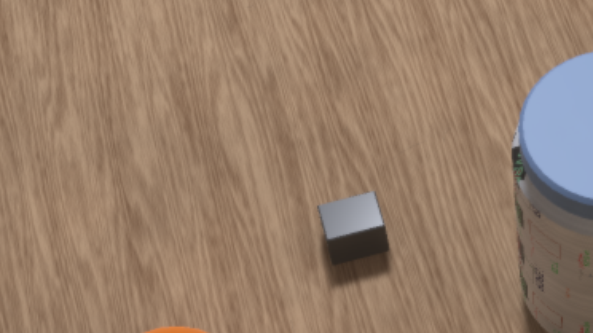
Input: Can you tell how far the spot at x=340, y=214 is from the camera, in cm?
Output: 84.7 centimeters
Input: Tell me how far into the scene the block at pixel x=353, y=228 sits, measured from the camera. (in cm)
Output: 84.1 centimeters
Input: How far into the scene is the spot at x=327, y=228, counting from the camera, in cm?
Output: 84.3 centimeters
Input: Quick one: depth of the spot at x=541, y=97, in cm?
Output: 74.2 centimeters
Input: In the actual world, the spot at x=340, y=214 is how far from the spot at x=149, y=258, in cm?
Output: 10.1 centimeters
